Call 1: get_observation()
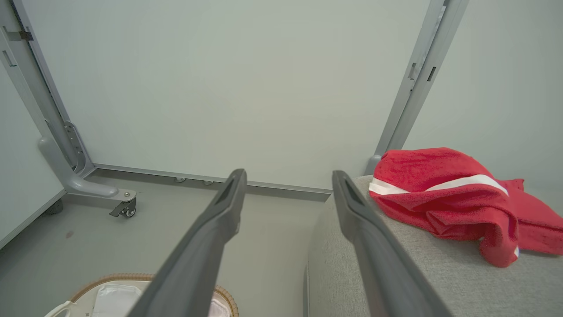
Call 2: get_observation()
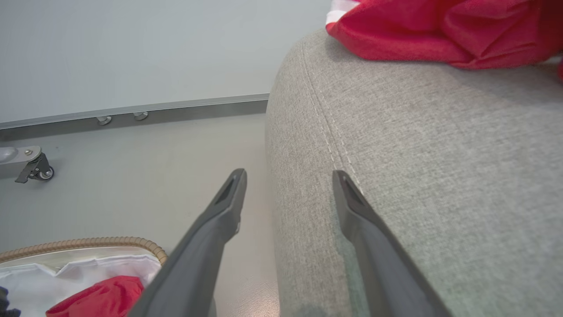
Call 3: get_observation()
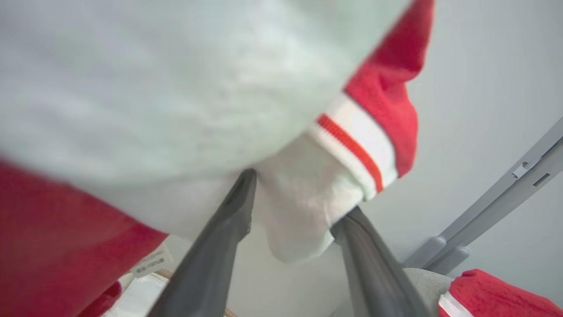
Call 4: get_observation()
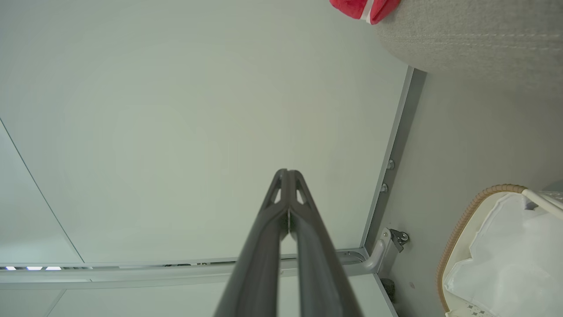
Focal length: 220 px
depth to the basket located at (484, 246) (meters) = 0.37
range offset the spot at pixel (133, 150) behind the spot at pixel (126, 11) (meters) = 0.15
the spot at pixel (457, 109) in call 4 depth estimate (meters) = 0.53
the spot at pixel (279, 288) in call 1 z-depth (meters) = 0.53
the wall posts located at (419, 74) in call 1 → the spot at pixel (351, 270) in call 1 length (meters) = 0.52
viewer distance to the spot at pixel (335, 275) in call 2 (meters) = 0.10
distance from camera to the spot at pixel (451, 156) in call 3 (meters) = 0.48
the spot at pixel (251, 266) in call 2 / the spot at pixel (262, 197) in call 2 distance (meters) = 0.14
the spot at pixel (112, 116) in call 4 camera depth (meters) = 0.59
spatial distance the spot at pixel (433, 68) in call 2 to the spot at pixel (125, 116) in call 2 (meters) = 0.77
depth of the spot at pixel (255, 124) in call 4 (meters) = 0.65
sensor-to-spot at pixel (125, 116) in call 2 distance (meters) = 0.64
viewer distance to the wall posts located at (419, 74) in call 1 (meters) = 0.54
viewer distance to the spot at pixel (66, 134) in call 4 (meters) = 0.60
